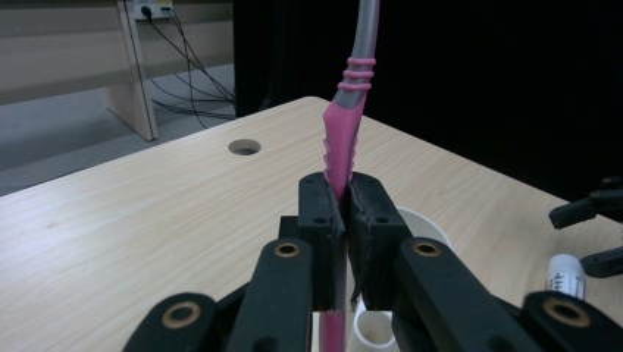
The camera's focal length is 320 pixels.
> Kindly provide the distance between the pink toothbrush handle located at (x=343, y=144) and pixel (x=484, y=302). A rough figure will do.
They're about 2in apart.
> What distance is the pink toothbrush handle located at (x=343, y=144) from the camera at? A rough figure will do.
Roughly 4in from the viewpoint.
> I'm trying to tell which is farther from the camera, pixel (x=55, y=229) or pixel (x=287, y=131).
Looks like pixel (x=287, y=131).
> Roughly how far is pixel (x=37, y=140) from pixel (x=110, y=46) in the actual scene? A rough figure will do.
About 26in.
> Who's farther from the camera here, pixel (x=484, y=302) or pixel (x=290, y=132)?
Pixel (x=290, y=132) is further.
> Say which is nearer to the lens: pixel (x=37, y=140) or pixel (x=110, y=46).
Pretty sure it's pixel (x=110, y=46).
